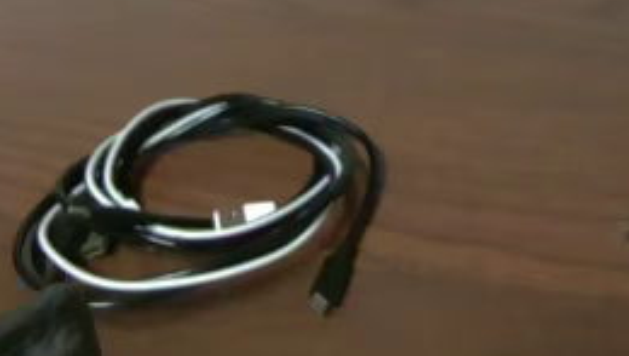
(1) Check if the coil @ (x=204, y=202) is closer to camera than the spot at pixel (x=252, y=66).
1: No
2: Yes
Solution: 2
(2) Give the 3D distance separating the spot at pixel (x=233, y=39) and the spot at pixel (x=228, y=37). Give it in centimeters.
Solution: 0.5 cm
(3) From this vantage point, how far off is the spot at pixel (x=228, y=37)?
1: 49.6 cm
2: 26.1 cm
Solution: 1
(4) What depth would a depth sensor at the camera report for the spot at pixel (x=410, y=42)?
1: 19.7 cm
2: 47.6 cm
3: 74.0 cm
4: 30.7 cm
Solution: 2
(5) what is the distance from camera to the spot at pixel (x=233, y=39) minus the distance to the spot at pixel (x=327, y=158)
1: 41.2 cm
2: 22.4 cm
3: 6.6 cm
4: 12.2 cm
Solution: 4
